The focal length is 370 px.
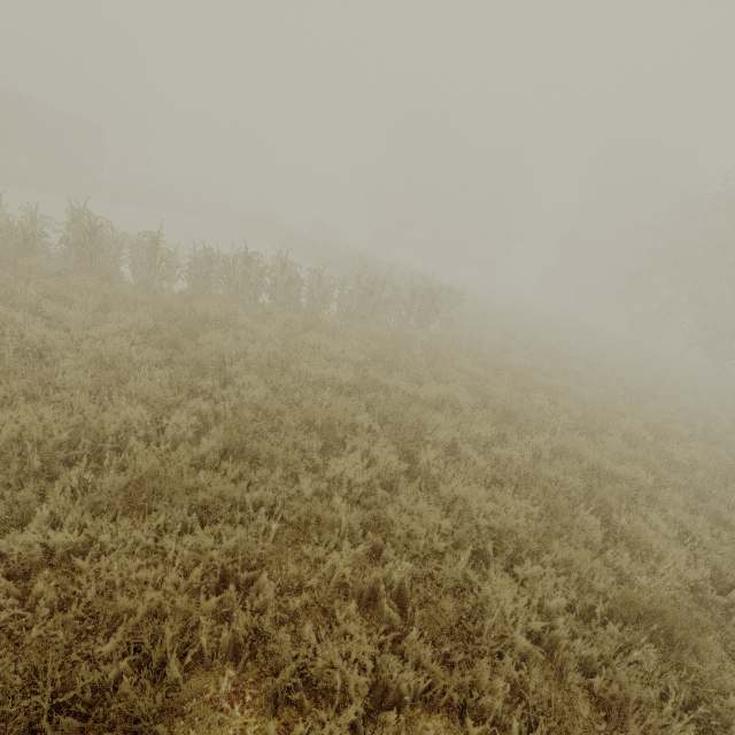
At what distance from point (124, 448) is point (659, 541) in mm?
6518

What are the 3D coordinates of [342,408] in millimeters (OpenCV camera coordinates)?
(-369, 610, 5496)

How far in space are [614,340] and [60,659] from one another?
29.0 meters

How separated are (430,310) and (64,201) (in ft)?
92.6

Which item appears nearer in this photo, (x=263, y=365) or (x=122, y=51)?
(x=263, y=365)

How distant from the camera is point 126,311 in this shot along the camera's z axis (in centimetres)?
764

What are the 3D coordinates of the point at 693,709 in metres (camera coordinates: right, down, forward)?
(2.68, 2.81, 3.02)

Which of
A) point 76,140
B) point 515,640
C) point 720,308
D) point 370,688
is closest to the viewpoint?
point 370,688

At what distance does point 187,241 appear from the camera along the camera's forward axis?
2348 cm

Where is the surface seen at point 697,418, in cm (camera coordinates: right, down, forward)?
(1033, 160, 1150)

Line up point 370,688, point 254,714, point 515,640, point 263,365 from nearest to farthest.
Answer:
point 254,714 → point 370,688 → point 515,640 → point 263,365

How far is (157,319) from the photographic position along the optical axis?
308 inches

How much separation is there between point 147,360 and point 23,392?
184cm

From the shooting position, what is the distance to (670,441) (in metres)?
8.11

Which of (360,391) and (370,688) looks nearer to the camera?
(370,688)

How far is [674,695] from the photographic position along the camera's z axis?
2861 mm

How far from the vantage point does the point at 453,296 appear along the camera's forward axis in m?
16.6

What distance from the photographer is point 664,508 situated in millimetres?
5691

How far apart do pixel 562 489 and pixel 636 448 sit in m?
4.04

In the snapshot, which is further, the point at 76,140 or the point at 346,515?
the point at 76,140

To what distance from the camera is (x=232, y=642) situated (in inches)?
104
